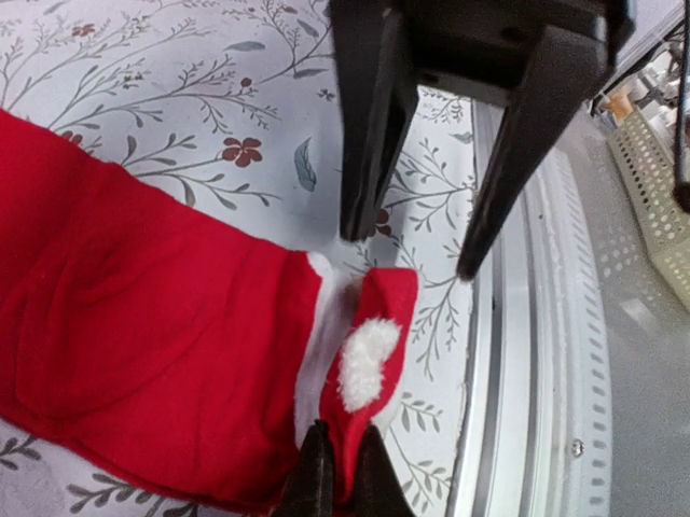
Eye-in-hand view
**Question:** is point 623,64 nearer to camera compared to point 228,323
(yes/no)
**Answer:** no

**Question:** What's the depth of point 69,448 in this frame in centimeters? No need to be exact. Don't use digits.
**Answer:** seven centimetres

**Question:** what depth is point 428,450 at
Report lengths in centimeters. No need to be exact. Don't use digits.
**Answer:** twelve centimetres

